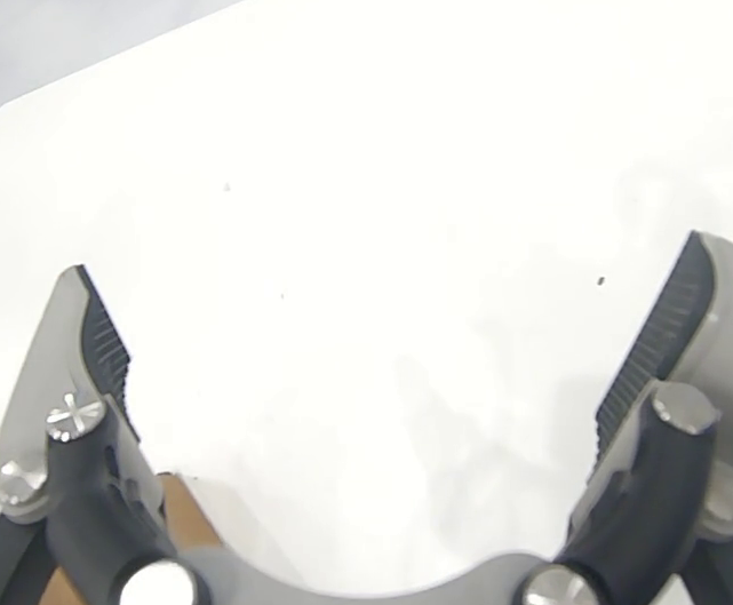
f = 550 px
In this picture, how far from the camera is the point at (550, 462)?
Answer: Roughly 22.1 centimeters from the viewpoint.
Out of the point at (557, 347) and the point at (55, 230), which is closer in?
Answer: The point at (557, 347) is the nearer one.
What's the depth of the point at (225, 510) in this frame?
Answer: Roughly 29.6 centimeters from the viewpoint.
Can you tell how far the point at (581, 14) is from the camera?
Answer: It's 26.7 centimeters away.
